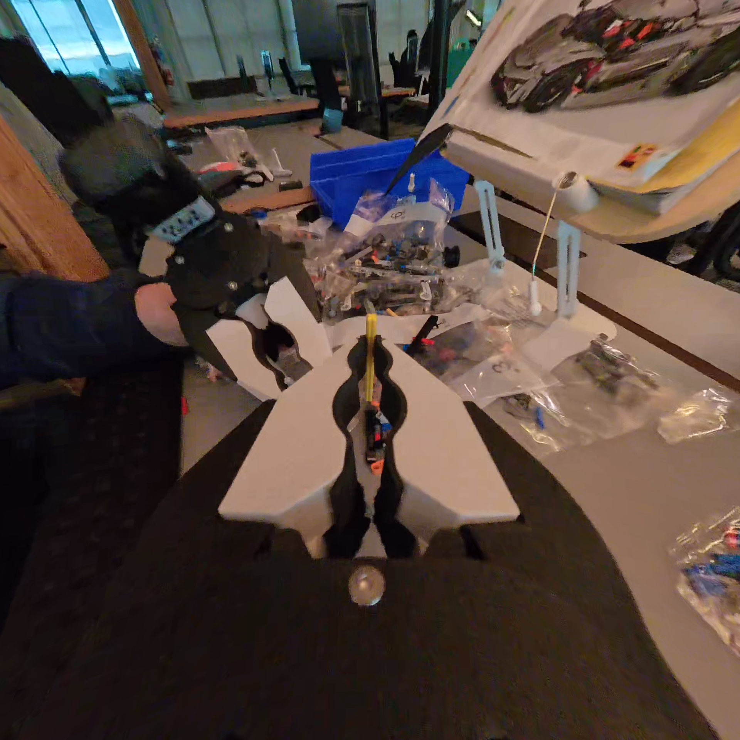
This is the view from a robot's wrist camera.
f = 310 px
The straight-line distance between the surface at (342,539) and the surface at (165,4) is 314 in.
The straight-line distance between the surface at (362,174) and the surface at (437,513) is 24 in.
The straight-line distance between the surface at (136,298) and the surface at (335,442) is 13 in.
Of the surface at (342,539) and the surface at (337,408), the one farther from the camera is the surface at (342,539).
